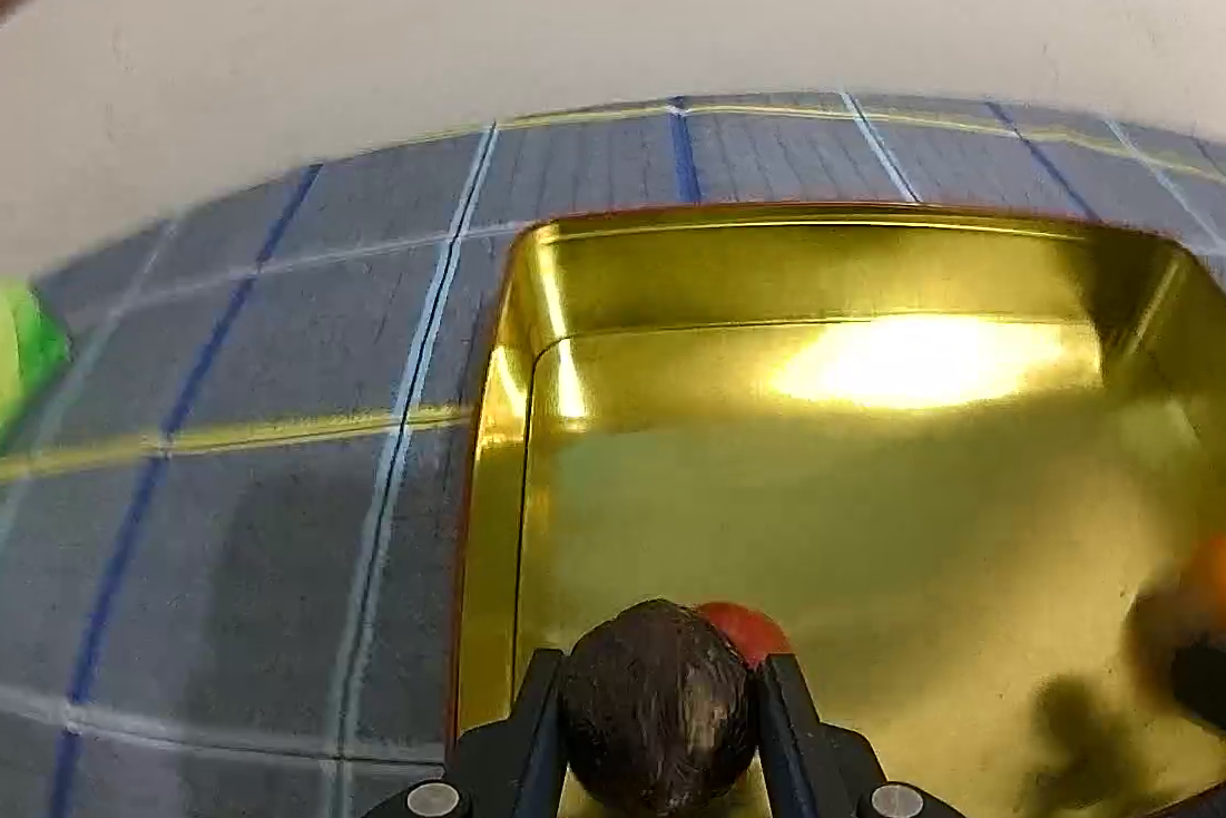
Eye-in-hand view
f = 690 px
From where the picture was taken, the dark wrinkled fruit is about 10.0 centimeters away.
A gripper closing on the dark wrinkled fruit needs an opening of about 3.3 centimeters.
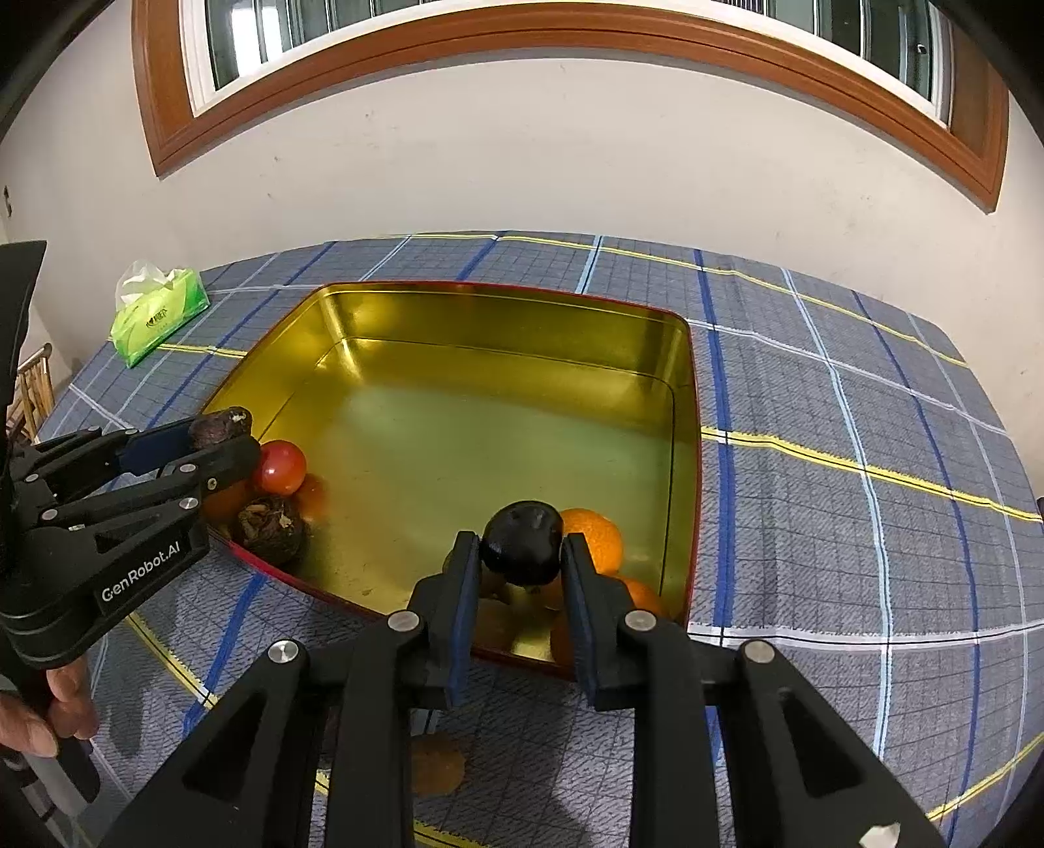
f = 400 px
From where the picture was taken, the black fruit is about 10.9 centimeters away.
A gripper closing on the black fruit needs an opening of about 2.3 centimeters.
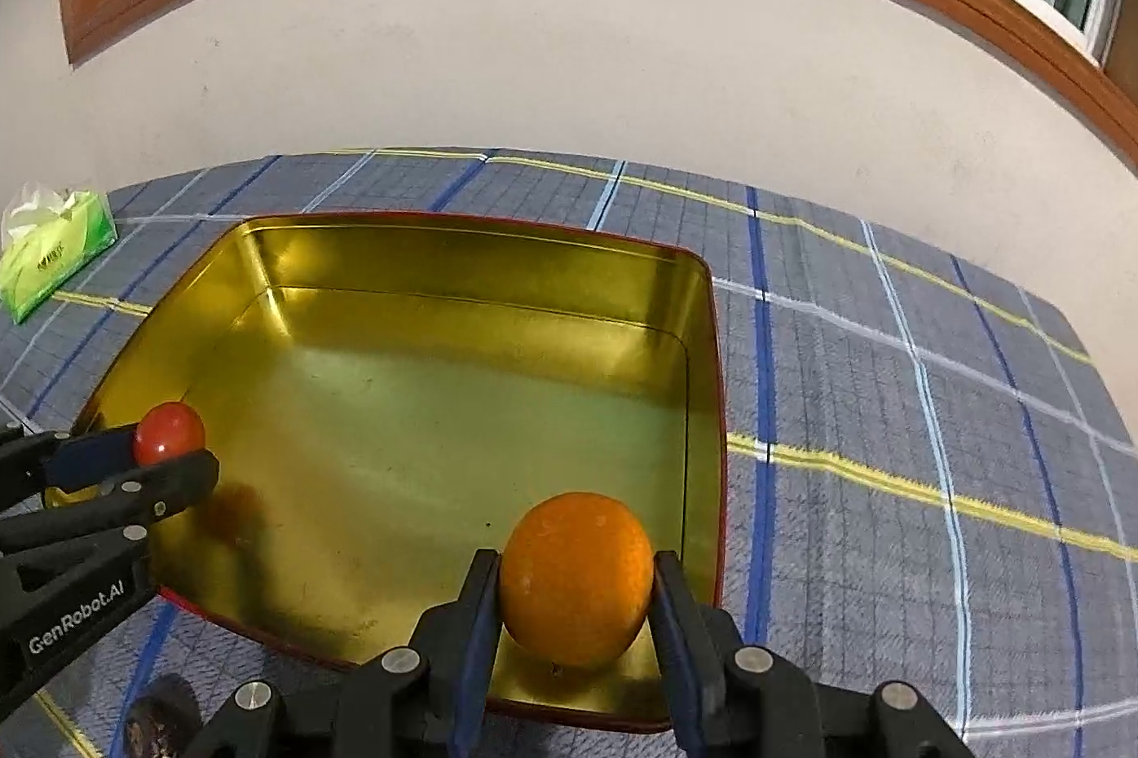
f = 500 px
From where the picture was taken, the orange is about 9.9 centimeters away.
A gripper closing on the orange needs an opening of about 3.3 centimeters.
